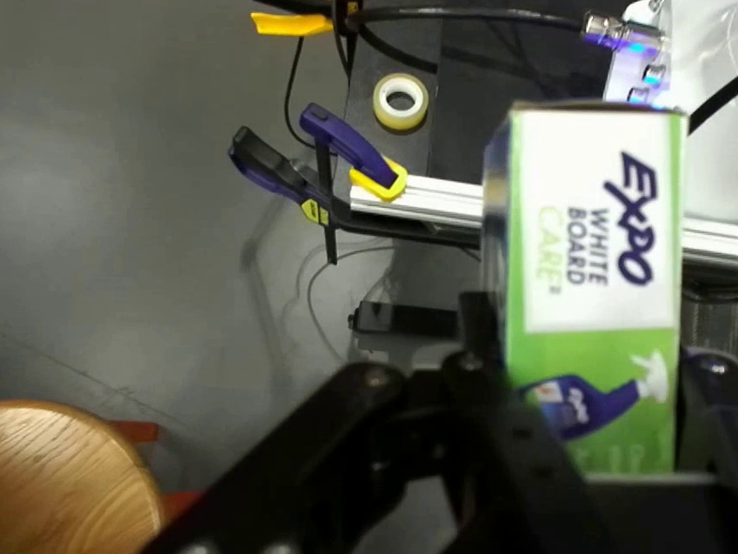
* **which nearer the round wooden stool located at (x=16, y=497) vs the clamp located at (x=357, y=154):** clamp
* **which nearer the spot at pixel (x=24, y=550) vs the spot at pixel (x=642, y=100):** spot at pixel (x=642, y=100)
* **which nearer the tape roll located at (x=400, y=101) vs the spot at pixel (x=701, y=408):** spot at pixel (x=701, y=408)
